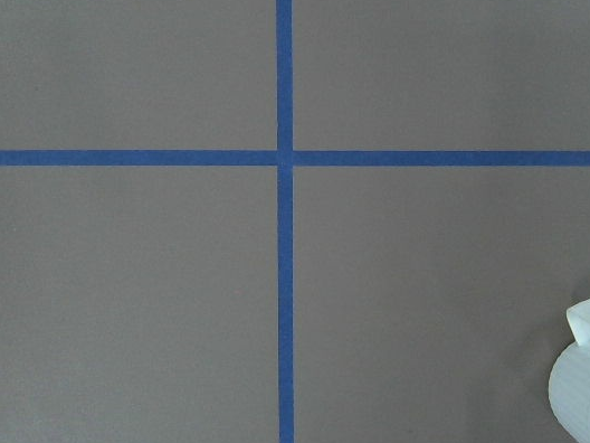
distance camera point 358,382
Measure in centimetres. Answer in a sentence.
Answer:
In camera coordinates, point 358,382 has a depth of 34.3 cm.
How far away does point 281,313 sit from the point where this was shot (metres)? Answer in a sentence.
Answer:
Point 281,313 is at a depth of 0.343 m.
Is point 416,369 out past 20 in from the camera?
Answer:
no
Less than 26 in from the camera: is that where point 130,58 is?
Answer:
yes
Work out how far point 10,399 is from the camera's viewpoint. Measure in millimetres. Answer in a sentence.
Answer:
The estimated depth of point 10,399 from the camera is 351 mm.
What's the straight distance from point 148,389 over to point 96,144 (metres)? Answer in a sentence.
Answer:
The vector from point 148,389 to point 96,144 has a length of 0.164 m.
